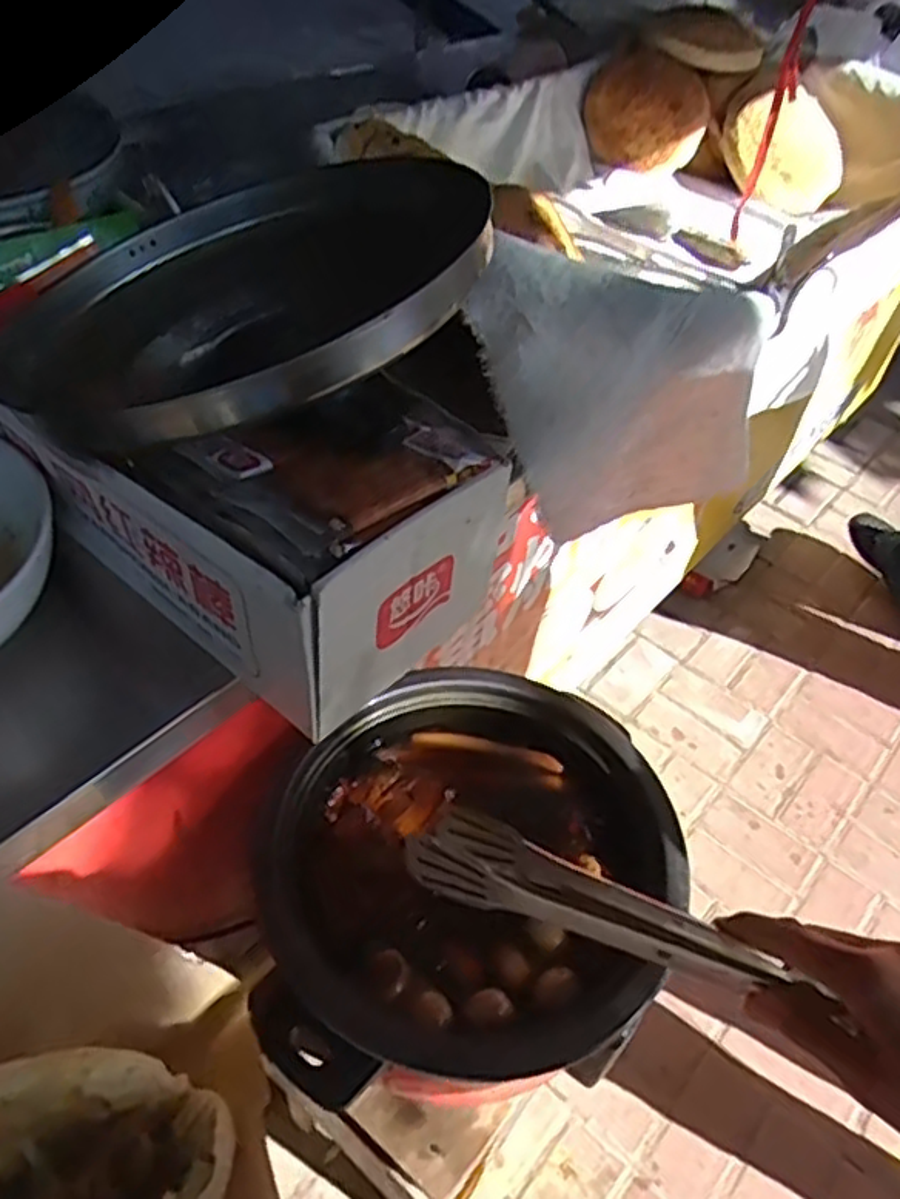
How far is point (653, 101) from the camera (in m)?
1.036
